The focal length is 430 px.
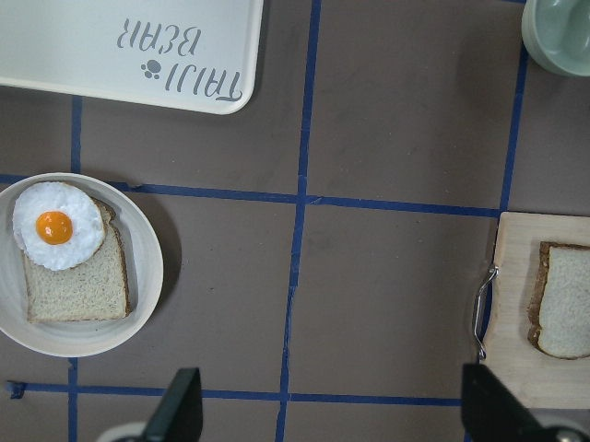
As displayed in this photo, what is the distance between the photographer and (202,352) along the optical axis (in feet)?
1.63

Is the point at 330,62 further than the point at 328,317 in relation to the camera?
No

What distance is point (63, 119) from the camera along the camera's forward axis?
0.45 metres

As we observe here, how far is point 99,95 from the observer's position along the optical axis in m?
0.44

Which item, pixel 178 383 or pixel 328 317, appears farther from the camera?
pixel 328 317

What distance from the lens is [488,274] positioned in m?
0.51

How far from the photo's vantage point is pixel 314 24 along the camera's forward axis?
454 mm

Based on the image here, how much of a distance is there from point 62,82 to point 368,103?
0.33 metres

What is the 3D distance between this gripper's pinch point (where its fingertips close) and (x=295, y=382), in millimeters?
376

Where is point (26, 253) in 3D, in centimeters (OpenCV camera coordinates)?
(-28.6, 3.7, 44.3)

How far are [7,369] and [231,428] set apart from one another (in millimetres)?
266

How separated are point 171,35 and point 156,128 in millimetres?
98

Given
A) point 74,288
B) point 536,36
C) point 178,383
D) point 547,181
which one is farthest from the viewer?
point 547,181

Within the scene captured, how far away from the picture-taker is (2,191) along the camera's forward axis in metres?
0.46

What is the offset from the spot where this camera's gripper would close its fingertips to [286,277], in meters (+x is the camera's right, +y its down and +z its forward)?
(-0.027, 0.009, 0.331)

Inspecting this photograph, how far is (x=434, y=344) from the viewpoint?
0.52m

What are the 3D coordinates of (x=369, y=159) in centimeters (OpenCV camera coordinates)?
(7.7, -6.5, 47.8)

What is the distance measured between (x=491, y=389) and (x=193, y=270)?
39.9 cm

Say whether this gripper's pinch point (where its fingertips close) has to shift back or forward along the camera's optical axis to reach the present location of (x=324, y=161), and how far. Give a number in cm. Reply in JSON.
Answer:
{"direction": "forward", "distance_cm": 31.5}

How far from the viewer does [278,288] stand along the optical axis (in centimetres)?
49.2

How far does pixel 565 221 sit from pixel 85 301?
55.1 centimetres

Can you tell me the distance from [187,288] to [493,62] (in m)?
0.43

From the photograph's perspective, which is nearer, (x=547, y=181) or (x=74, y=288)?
(x=74, y=288)

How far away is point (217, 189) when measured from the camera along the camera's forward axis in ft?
1.55

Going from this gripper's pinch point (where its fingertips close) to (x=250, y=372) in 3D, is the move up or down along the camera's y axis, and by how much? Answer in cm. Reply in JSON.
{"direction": "down", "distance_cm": 12.3}

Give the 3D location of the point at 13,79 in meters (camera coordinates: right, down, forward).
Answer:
(-0.298, -0.144, 0.439)

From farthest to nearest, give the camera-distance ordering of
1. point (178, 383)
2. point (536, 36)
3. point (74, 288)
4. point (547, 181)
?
point (547, 181) → point (74, 288) → point (536, 36) → point (178, 383)
